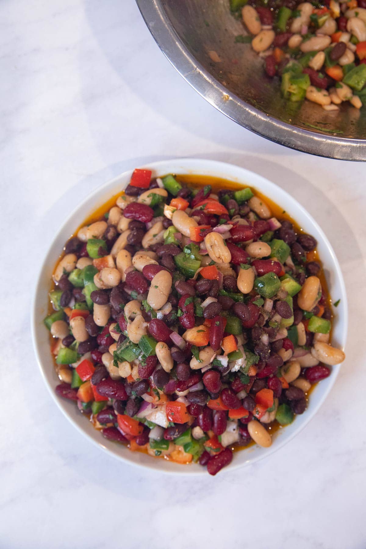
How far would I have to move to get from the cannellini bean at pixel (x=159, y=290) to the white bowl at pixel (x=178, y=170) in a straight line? About 2.8 inches.
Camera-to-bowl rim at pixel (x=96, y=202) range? About 9.9 inches.
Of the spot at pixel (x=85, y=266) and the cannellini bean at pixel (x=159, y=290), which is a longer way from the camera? The spot at pixel (x=85, y=266).
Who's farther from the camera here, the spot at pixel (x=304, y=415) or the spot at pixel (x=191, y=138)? The spot at pixel (x=191, y=138).
